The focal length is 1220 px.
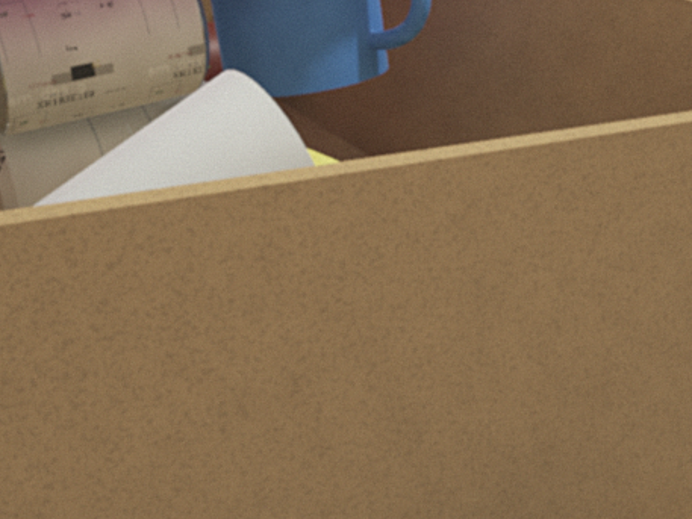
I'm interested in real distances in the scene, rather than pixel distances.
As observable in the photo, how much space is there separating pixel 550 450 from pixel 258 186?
163mm

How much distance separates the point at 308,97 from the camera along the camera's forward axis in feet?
2.94

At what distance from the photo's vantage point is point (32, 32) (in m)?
0.57

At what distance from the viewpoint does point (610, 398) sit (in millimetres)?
426

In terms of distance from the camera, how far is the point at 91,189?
0.40 metres

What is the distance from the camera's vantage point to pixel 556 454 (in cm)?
42.2

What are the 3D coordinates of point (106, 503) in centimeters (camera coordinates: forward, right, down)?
(33.2, -6.5, 6.6)

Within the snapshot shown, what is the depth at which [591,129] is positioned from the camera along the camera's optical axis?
1.236 feet

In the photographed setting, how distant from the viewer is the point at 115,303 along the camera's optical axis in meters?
0.31

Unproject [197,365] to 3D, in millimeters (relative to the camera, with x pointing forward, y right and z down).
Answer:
(329, -40, 28)

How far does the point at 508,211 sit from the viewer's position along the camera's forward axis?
36.5 centimetres

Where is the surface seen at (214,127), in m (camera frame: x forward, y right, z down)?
(0.401, -0.043, -0.043)

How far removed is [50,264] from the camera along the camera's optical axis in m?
0.29
